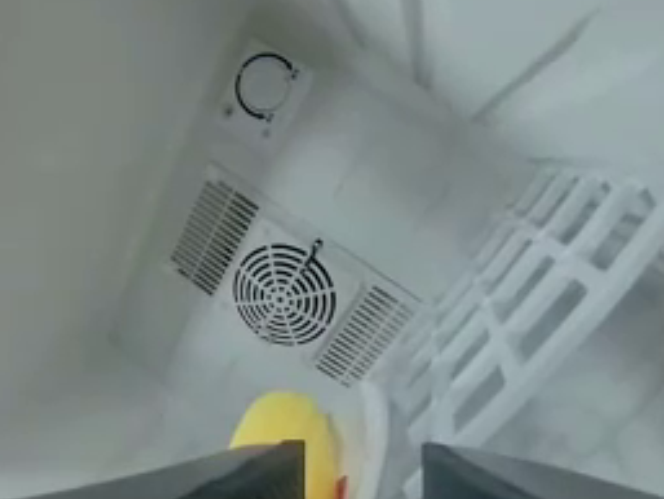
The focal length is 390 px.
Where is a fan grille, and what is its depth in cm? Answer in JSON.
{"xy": [295, 283], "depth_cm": 28.6}
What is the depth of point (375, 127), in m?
0.253
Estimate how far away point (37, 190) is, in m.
0.180
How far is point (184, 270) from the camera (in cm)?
30.3
